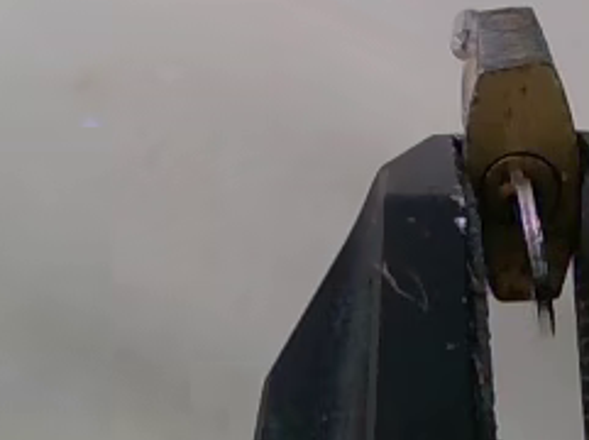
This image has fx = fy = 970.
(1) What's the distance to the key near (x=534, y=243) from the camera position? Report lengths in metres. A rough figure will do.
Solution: That's 0.09 metres.
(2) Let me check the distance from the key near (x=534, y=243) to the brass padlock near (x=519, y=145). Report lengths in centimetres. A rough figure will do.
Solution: Around 1 centimetre.
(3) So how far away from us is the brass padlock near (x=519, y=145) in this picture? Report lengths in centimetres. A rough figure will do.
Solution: Somewhere near 9 centimetres.
